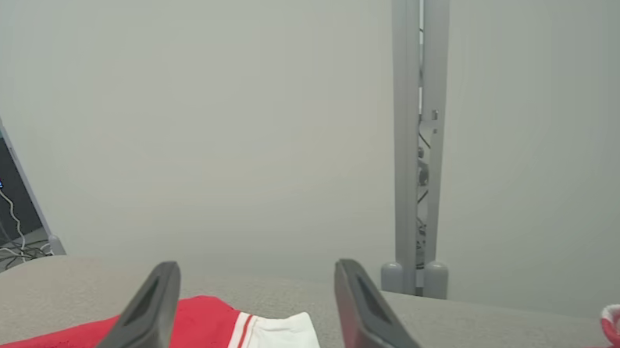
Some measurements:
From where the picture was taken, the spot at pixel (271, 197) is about 742 millimetres away.
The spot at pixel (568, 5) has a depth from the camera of 520 millimetres.
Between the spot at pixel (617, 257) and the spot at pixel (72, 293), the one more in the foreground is the spot at pixel (72, 293).
